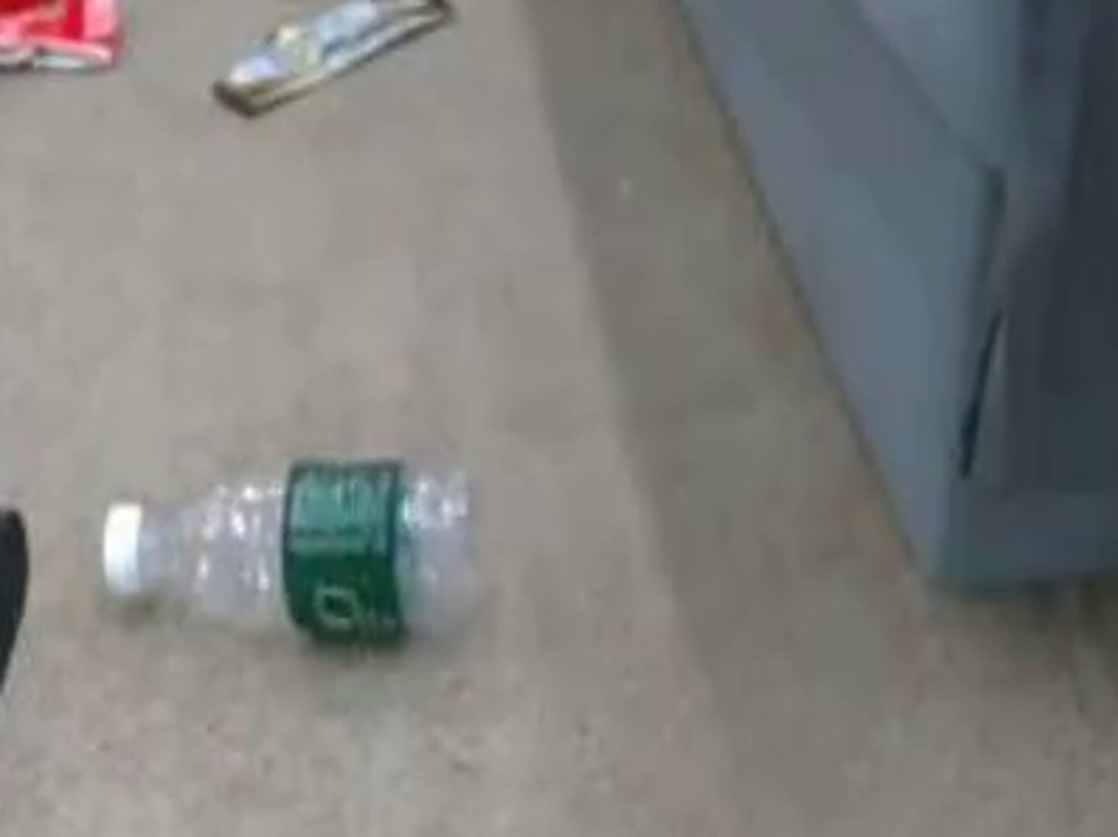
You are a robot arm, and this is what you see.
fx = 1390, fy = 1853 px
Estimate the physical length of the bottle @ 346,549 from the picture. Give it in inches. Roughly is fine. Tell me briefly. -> Tip to tip, the bottle @ 346,549 measures about 7 inches.
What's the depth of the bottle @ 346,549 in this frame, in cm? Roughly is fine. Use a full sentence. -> The estimated depth of the bottle @ 346,549 from the camera is 62 centimetres.
